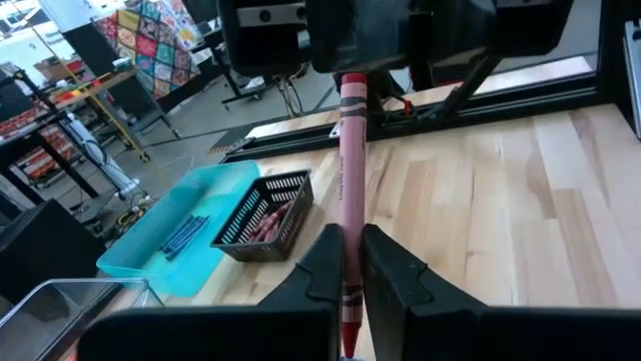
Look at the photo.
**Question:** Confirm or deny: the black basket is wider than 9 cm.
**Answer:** yep

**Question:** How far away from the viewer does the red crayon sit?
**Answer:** 10.2 cm

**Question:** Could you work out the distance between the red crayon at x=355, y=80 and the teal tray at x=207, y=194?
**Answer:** 64.2 cm

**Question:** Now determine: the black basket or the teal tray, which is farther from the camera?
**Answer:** the teal tray

